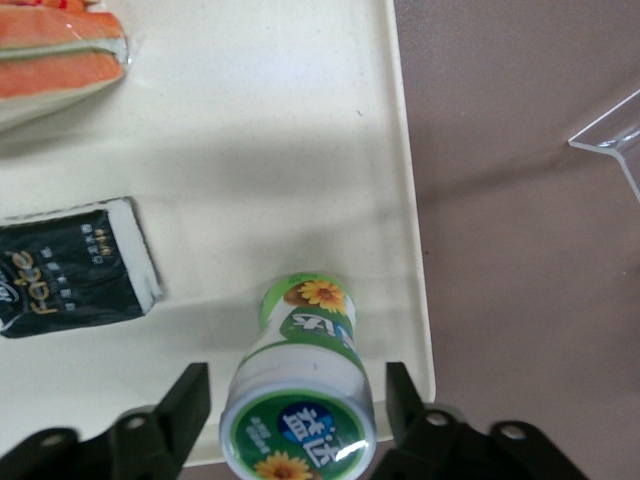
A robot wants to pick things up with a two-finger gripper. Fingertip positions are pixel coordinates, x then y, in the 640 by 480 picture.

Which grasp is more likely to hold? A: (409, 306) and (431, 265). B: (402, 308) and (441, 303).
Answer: B

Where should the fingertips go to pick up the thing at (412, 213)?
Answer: [[393, 296], [450, 293]]

